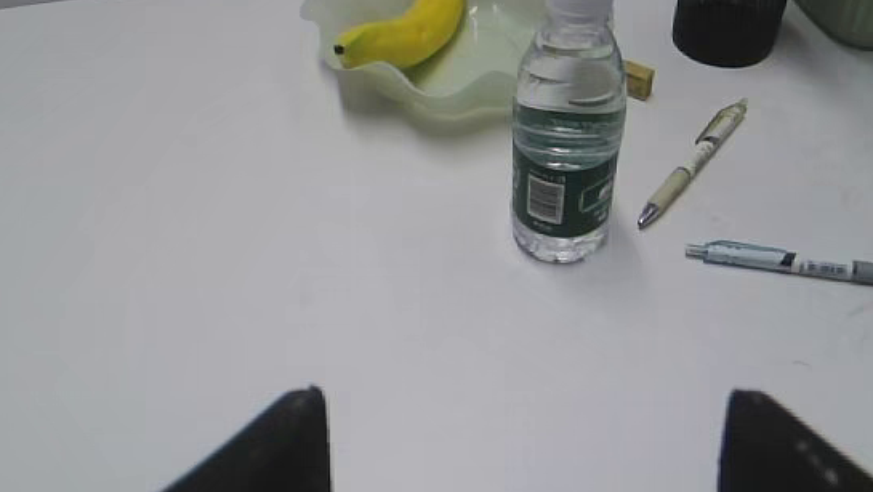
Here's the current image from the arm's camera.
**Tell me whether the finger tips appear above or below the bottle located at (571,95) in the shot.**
In the shot, the finger tips are below the bottle located at (571,95).

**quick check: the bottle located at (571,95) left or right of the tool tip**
In the photo, the bottle located at (571,95) is found to the right of the gripper.

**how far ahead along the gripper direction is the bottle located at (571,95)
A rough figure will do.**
Measured along the approach axis, the fingertips are short of the bottle located at (571,95) by 0.27 meters.

